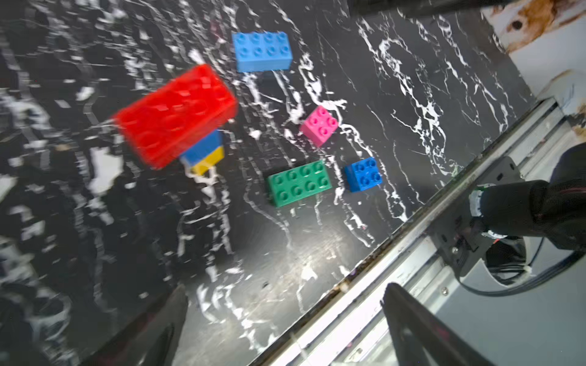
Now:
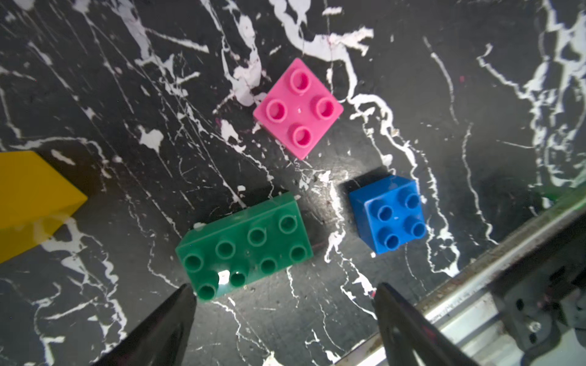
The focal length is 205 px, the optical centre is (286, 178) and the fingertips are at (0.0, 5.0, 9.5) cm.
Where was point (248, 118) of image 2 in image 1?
[297, 129]
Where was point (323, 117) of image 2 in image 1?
[332, 125]
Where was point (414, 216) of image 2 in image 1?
[374, 171]
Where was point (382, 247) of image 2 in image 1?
[363, 186]
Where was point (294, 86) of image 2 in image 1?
[320, 113]
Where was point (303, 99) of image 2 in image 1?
[324, 118]
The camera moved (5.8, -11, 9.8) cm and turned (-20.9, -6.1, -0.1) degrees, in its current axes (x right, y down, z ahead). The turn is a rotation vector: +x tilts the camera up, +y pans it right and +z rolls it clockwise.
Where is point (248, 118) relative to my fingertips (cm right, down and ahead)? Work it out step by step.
In image 1: (297, 129)
Lens distortion: small
Corrected for the turn = (297, 129) rotated by (20.9, 6.1, 0.1) degrees = (324, 37)
Parallax in y = 37 - 118 = -81 px
Pixels from centre = 37 - 178 = -141 px
Depth = (focal length * move down - pixels from centre * move ahead) / parallax = (205 * (-11) - (-141) * 9.8) / (-81) = (-2255 - (-1381.8)) / (-81) = -873.2 / (-81) = 10.8 cm
Right of the camera ≈ -2.0 cm
Down from the camera ≈ -3.0 cm
Offset = (right, down, depth) - fingertips = (-2.0, -3.0, 10.8) - (0.0, 5.0, 9.5) = (-2.0, -8.0, 1.3) cm
Between the fingers? no
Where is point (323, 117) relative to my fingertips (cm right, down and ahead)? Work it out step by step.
In image 1: (332, 125)
Lens distortion: small
Corrected for the turn = (332, 125) rotated by (20.9, 6.1, 0.1) degrees = (367, 29)
Parallax in y = 29 - 117 = -88 px
Pixels from centre = 29 - 178 = -149 px
Depth = (focal length * move down - pixels from centre * move ahead) / parallax = (205 * (-11) - (-149) * 9.8) / (-88) = (-2255 - (-1460.2)) / (-88) = -794.8 / (-88) = 9.0 cm
Right of the camera ≈ 1.6 cm
Down from the camera ≈ -2.5 cm
Offset = (right, down, depth) - fingertips = (1.6, -2.5, 9.0) - (0.0, 5.0, 9.5) = (1.6, -7.5, -0.5) cm
Between the fingers? no
